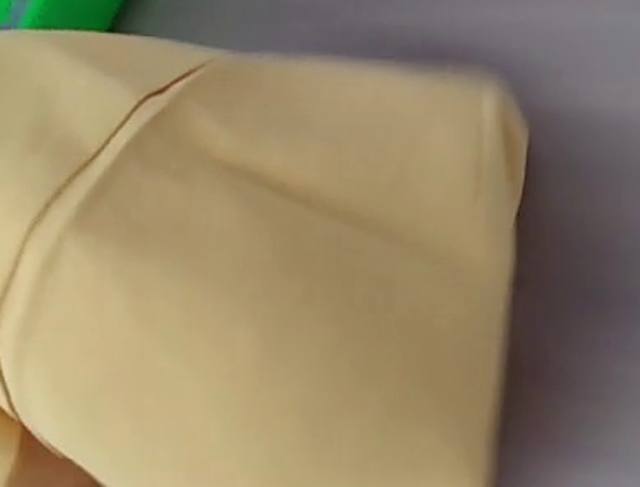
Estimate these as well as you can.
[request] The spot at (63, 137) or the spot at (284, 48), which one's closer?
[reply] spot at (63, 137)
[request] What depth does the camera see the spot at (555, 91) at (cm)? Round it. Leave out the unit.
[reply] 33
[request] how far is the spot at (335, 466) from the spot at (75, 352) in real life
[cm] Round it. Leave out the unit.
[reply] 8
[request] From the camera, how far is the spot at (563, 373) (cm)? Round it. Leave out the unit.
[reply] 28
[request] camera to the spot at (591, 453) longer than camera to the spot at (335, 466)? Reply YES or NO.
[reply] YES
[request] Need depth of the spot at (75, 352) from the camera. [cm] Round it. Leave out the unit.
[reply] 17
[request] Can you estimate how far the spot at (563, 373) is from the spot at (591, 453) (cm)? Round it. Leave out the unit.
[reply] 4
